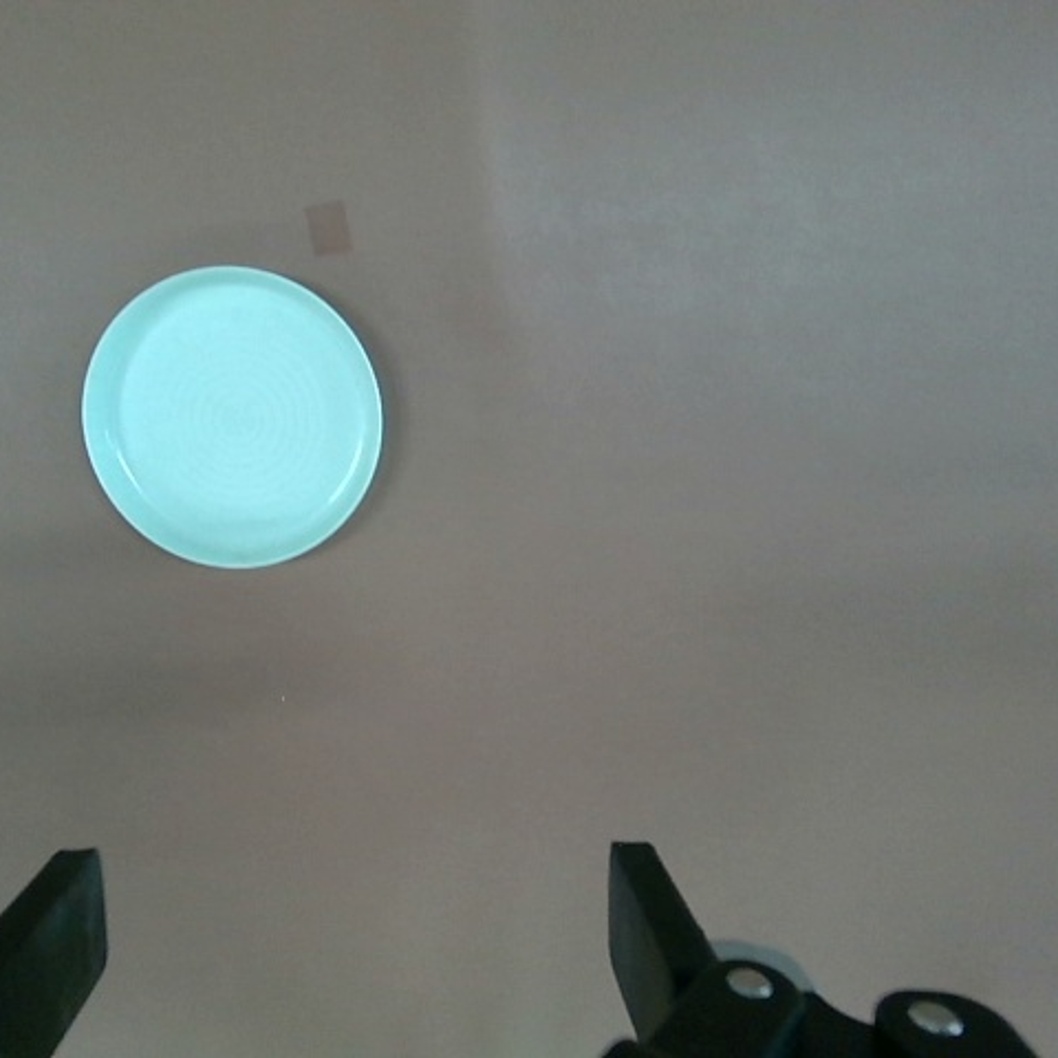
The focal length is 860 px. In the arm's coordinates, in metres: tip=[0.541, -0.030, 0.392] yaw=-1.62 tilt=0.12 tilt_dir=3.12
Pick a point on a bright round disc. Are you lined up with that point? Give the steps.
Bright round disc: pixel (234, 413)
Spot straight below the gripper: (396, 507)
Gap right in the picture ≈ -0.100 m
Gap up in the picture ≈ 0.063 m
Picture right, in the arm's axes = (cos(yaw), sin(yaw)) = (cos(-1.62), sin(-1.62)) = (-0.049, -0.999)
Picture up, in the arm's axes = (-sin(yaw), cos(yaw)) = (0.999, -0.049)
Move = gap right · picture right + gap up · picture up = -0.100 · (-0.049, -0.999) + 0.063 · (0.999, -0.049) = (0.068, 0.097) m
New position = tip + move = (0.541, -0.030) + (0.068, 0.097) = (0.609, 0.067) m
Length of the move = √(0.068² + 0.097²) = 0.118 m
Lined up (within 0.02 m)? 0.118 ≥ 0.02, so no
